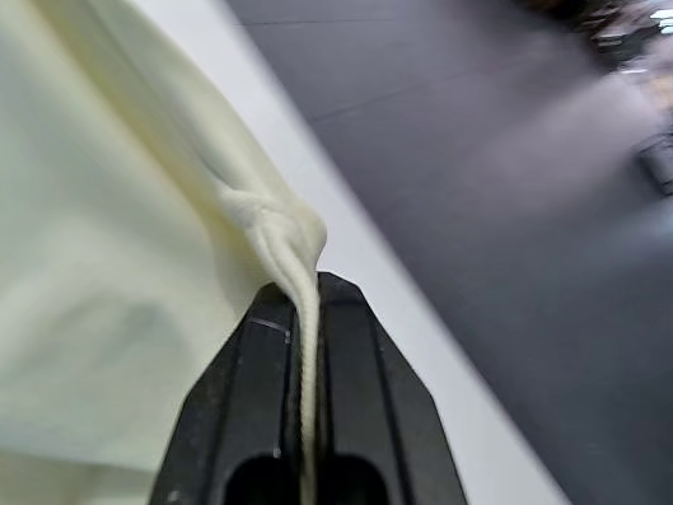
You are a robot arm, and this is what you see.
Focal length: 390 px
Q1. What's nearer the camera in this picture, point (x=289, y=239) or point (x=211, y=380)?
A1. Point (x=211, y=380).

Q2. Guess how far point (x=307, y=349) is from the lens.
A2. 6.7 centimetres.

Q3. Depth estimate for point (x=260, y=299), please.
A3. 7.4 centimetres.

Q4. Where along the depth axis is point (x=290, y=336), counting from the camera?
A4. 6.7 centimetres.

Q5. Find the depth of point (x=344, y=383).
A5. 6.1 centimetres.

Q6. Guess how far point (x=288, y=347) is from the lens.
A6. 6.5 centimetres.

